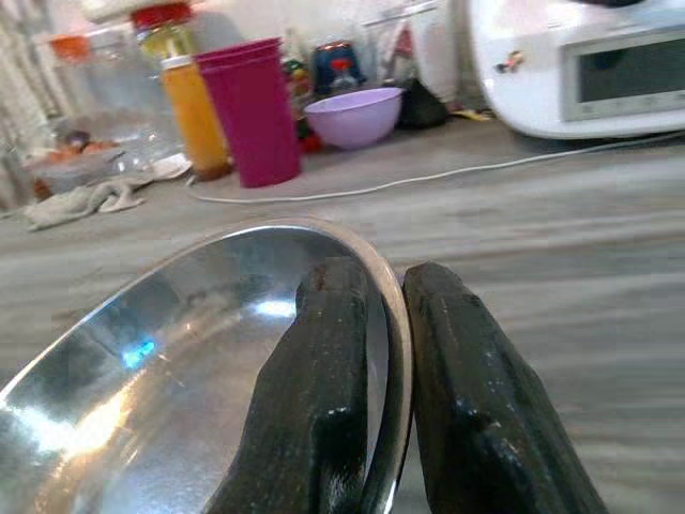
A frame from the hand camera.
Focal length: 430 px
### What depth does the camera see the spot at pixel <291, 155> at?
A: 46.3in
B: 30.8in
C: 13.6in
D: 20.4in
D

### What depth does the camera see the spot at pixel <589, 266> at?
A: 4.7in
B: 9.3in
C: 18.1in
B

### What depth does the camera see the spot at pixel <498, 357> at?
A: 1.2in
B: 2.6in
B

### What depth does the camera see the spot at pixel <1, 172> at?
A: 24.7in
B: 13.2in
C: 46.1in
A

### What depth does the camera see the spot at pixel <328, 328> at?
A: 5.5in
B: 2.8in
B

